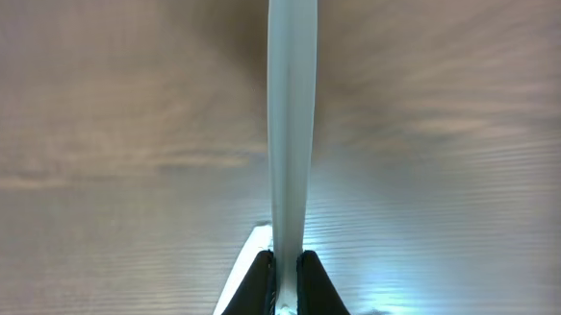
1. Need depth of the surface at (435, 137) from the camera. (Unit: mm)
roughly 247 millimeters
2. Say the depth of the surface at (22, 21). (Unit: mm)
roughly 262 millimeters
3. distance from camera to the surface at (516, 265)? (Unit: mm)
roughly 254 millimeters
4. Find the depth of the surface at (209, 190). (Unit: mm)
roughly 266 millimeters
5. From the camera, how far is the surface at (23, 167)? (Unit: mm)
roughly 277 millimeters
